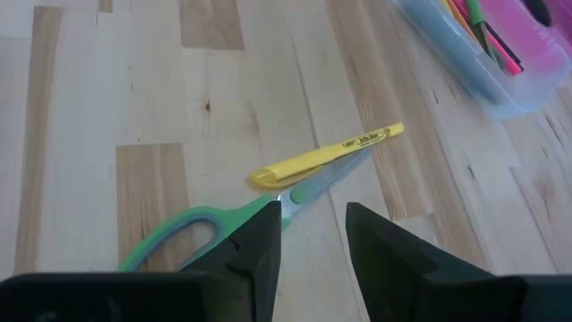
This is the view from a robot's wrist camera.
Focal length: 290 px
Where in the image can you see a yellow marker? (327, 155)
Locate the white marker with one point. This image doesn't seem to have a white marker in it.
